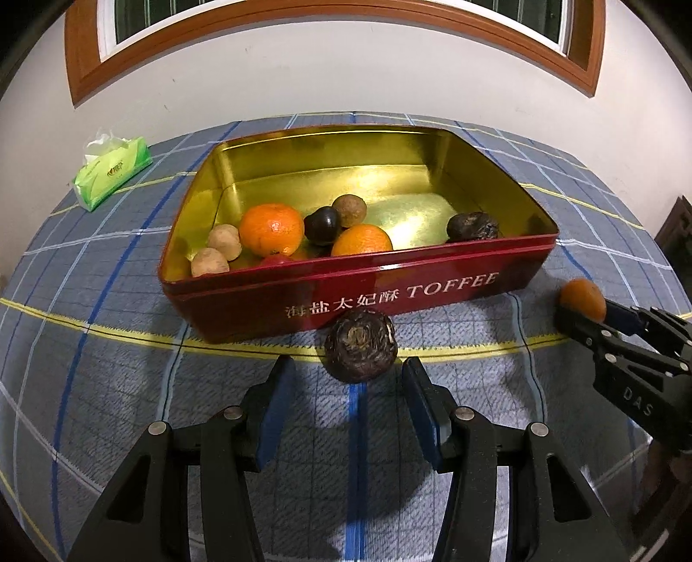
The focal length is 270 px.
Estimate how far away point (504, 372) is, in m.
0.13
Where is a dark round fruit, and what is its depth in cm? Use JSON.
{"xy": [323, 225], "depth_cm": 16.6}
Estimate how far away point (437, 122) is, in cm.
40.3
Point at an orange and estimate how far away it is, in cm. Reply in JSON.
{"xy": [270, 229], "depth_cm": 15.0}
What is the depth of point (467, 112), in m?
0.51
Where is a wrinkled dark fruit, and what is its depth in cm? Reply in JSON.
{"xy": [361, 350], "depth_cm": 11.6}
